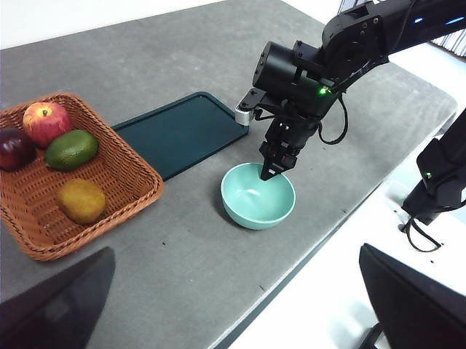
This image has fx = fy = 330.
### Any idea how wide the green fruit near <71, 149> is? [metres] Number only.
0.056

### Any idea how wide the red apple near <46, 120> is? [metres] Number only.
0.070

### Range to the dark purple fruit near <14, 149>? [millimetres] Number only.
498

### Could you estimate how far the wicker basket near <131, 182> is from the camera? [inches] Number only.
20.8

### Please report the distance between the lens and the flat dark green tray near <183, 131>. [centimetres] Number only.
66.5

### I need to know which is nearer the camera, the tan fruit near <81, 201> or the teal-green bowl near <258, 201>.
tan fruit

